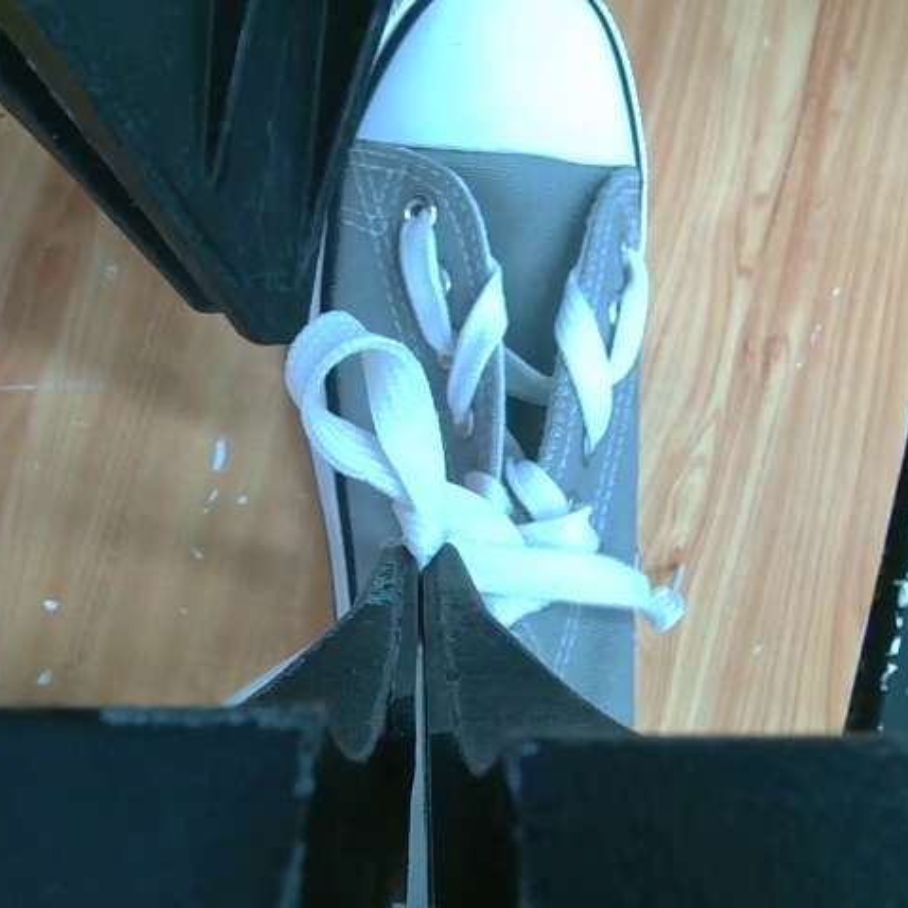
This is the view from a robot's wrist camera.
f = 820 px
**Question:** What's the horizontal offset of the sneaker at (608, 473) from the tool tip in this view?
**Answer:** right: 4.1cm

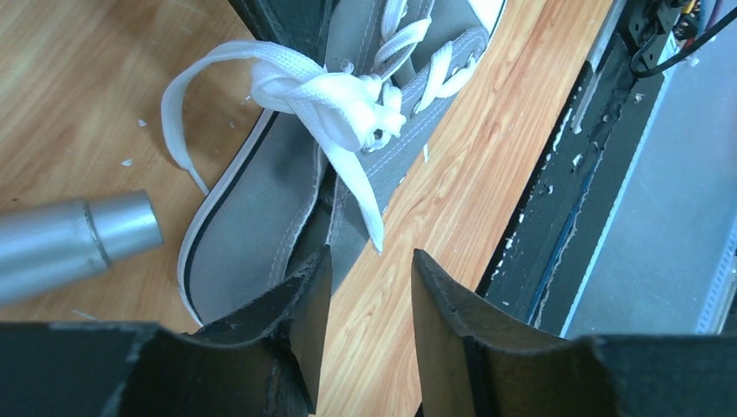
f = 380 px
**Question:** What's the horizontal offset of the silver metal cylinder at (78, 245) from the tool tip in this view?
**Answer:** left: 10.6cm

